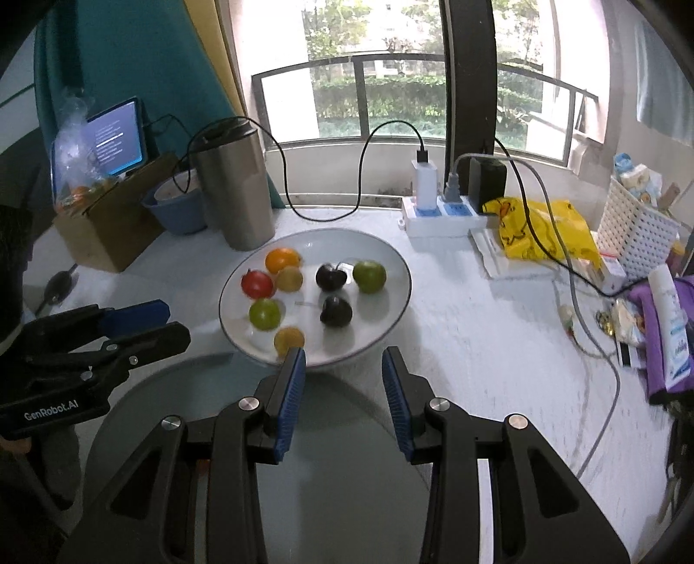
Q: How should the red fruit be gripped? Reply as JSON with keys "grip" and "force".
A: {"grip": "around its sides", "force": "gentle"}
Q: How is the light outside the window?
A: Very bright, partly overexposed
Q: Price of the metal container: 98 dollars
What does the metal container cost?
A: The metal container costs 98 dollars.
Q: Between the red tomato-like fruit @ (257, 283) and the tabletop @ (477, 347), what's closest to the camera?
A: The tabletop
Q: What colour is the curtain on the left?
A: The curtain on the left is teal.
